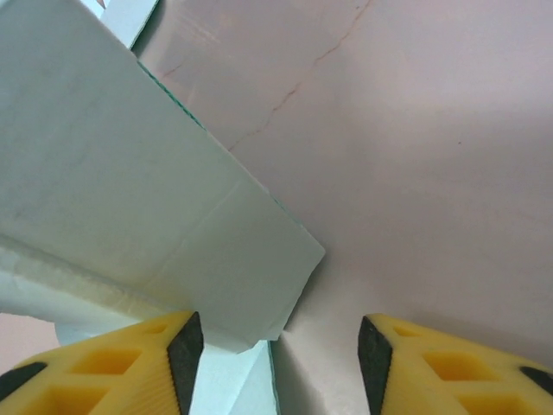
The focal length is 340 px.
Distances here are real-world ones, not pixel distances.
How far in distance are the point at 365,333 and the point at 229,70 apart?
160mm

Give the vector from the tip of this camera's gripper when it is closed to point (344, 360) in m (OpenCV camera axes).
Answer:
(0.021, 0.016, 0.015)

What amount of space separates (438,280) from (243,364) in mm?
86

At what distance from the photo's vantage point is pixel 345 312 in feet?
0.369

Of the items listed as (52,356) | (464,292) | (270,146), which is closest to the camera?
(52,356)

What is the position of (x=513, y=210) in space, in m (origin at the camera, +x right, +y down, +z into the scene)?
(0.061, 0.001, 0.086)

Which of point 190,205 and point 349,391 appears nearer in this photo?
point 190,205

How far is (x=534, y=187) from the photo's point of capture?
0.084m

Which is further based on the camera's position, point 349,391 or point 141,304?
point 349,391

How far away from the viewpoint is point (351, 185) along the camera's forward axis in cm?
12.1

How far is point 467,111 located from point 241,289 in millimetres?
85

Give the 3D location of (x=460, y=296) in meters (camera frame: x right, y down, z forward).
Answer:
(0.050, 0.024, 0.090)

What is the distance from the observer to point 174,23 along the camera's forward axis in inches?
10.27

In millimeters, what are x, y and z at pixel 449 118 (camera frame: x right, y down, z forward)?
(53, -27, 101)

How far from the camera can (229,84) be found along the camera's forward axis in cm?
18.9

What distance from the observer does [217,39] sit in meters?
0.209

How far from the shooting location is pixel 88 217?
0.071 m

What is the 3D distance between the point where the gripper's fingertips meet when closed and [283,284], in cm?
2.2

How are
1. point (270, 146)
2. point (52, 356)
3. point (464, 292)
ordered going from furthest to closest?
point (270, 146)
point (464, 292)
point (52, 356)

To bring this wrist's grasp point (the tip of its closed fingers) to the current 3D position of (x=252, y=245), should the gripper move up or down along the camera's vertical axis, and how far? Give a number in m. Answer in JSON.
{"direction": "up", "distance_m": 0.023}

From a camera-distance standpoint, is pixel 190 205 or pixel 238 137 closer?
pixel 190 205

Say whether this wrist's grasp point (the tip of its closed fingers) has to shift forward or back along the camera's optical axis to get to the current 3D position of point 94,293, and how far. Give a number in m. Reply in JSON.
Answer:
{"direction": "back", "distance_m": 0.017}

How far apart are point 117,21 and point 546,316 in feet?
1.423

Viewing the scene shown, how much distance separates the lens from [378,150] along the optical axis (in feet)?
0.381

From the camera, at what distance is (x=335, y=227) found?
0.400 feet

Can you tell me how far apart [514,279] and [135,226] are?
92 millimetres

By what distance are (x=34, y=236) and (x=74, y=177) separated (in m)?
0.014
